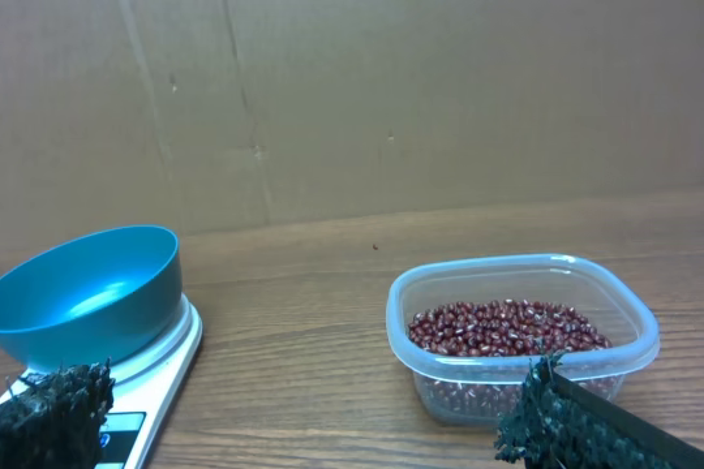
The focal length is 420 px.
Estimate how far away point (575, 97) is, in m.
0.532
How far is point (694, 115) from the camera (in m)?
0.524
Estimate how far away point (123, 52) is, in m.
0.570
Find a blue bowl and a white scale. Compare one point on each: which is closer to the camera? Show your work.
Blue bowl: pixel (102, 317), depth ~ 30.8 cm
White scale: pixel (151, 373), depth ~ 35.1 cm
Comparison: 30.8 < 35.1
Closer to the camera: blue bowl
